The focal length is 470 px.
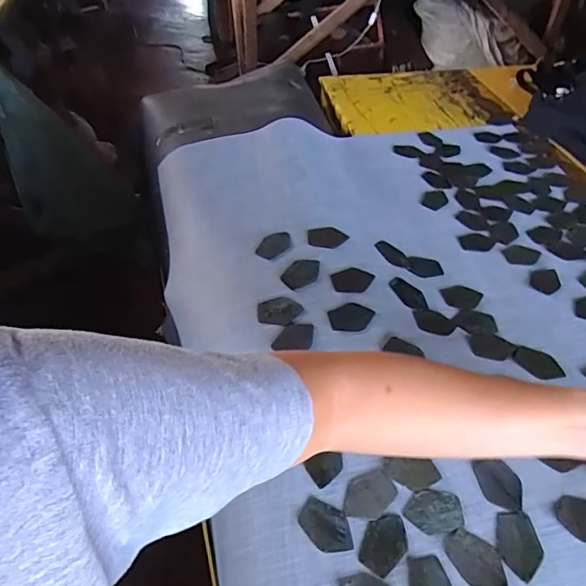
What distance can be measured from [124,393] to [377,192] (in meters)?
0.633

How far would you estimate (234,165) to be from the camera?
775 millimetres

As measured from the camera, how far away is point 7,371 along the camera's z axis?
0.514ft

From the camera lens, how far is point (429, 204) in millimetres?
761

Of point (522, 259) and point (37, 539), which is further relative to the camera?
point (522, 259)

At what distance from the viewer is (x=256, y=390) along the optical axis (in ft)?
0.837

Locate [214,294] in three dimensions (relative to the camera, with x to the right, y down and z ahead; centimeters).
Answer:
(-10.0, 0.2, 60.5)

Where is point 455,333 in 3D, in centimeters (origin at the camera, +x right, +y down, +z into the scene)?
(20.0, 5.0, 58.0)

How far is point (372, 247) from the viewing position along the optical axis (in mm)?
652

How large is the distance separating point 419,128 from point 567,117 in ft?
0.934

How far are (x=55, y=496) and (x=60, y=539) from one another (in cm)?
1.6

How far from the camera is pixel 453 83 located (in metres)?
1.095

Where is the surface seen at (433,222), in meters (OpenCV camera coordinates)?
(0.216, -0.108, 0.727)

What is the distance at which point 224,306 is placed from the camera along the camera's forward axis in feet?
1.941

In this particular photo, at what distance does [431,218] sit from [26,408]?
0.673 metres

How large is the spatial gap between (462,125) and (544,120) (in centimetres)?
15.9

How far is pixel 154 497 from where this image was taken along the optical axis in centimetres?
20.1

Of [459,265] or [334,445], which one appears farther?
[459,265]

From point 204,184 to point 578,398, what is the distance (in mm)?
596

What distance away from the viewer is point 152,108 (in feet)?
3.417

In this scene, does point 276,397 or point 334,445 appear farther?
point 334,445

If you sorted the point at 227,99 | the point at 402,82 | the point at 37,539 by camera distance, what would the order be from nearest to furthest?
the point at 37,539 < the point at 227,99 < the point at 402,82

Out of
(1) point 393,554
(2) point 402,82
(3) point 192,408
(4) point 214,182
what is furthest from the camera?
(2) point 402,82
